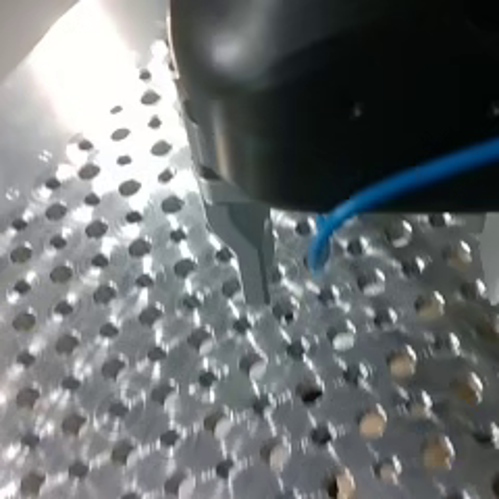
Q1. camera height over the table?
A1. About 17.7 cm.

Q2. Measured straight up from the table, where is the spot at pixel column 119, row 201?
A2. About 0.0 cm.

